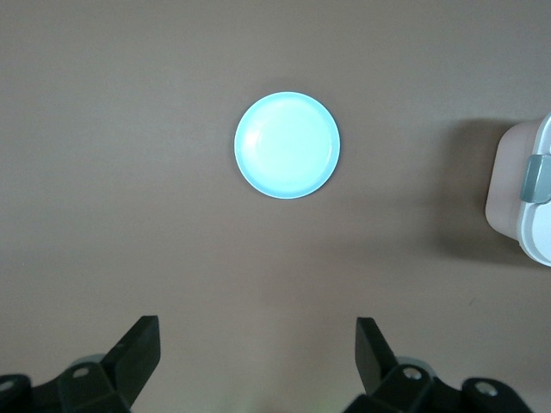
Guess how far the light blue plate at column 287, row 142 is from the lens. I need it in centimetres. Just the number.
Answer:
59.7
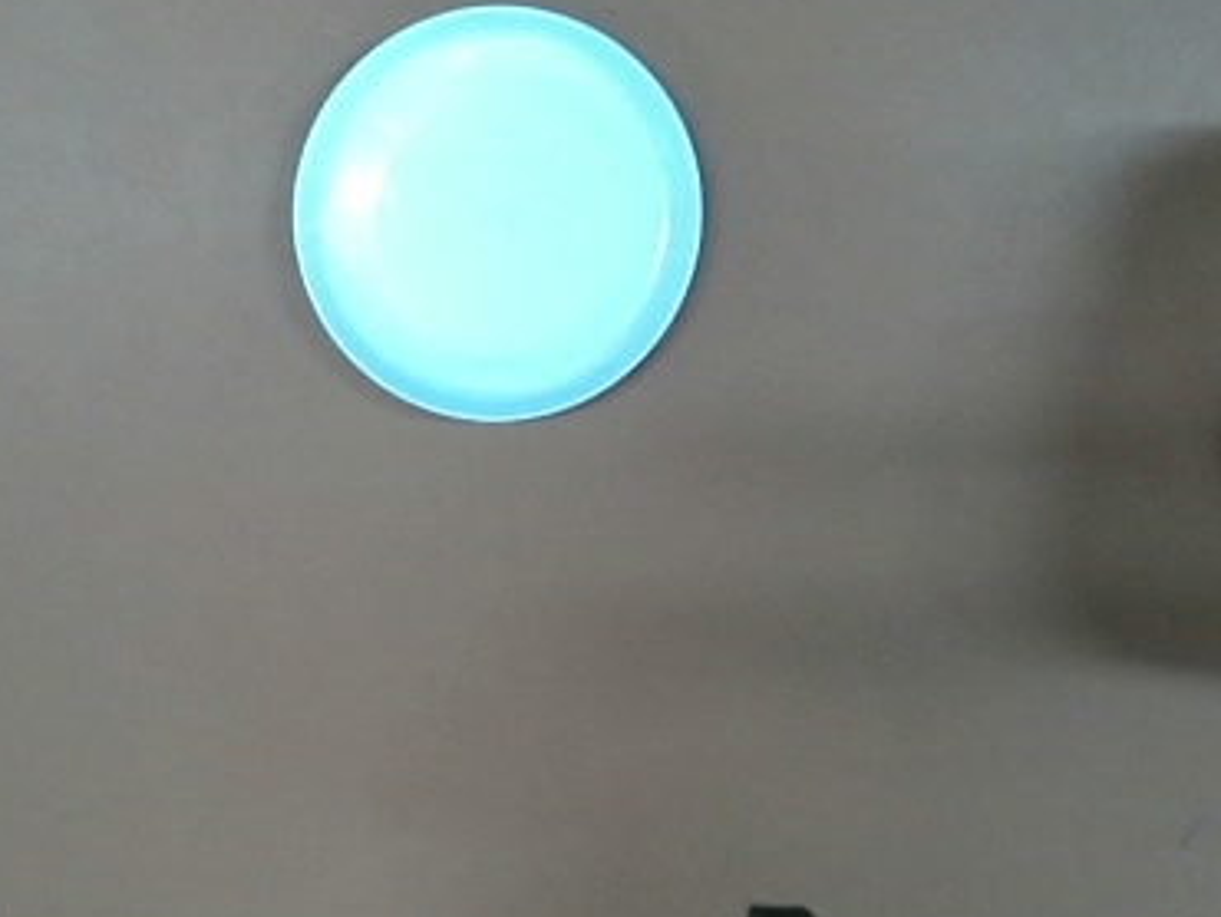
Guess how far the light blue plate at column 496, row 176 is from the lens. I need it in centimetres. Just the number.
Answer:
58.8
